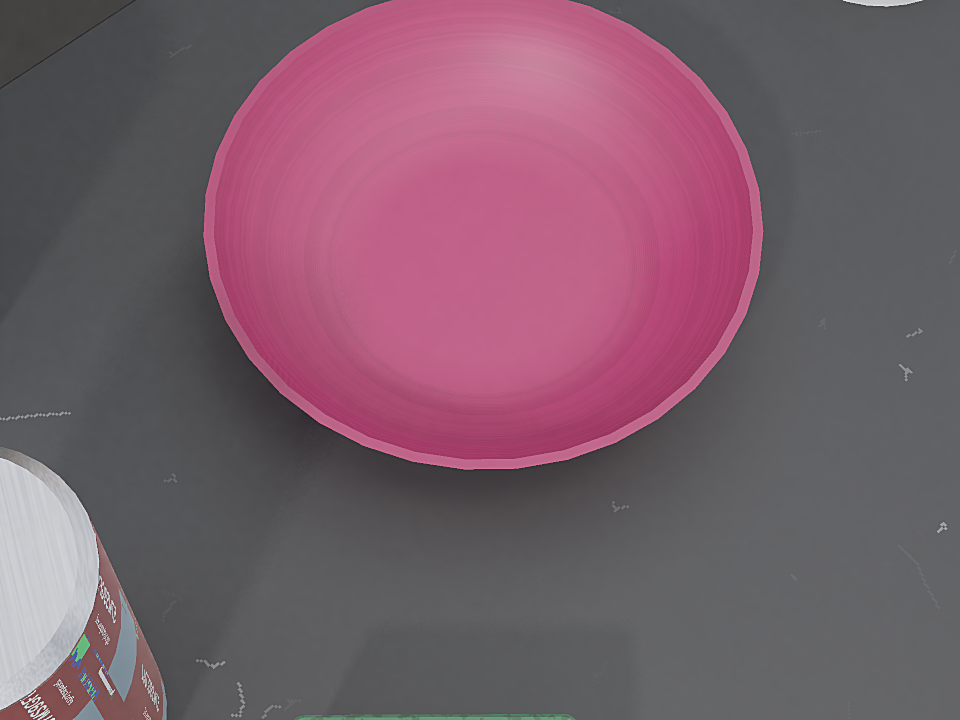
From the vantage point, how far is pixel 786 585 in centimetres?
54.1

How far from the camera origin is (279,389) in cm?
52.9

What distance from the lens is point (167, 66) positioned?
2.027 ft

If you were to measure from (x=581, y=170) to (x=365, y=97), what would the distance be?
7.3 centimetres

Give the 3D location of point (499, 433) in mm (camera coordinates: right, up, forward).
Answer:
(6, -21, 545)

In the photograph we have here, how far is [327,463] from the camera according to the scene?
1.822 feet

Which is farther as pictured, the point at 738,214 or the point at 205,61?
the point at 205,61

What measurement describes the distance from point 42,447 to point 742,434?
20.9 cm

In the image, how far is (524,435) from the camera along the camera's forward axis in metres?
0.54

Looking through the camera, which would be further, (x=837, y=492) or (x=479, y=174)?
(x=479, y=174)

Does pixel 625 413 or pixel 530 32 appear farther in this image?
pixel 530 32

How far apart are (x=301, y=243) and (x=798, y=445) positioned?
16.4cm

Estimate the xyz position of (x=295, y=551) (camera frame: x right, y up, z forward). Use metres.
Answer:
(-0.054, -0.056, 0.543)

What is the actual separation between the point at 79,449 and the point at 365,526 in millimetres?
89

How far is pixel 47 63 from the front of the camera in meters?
0.62

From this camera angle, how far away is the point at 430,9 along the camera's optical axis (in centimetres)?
59.2

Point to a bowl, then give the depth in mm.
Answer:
[483, 230], 587 mm

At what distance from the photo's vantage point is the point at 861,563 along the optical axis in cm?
54.4
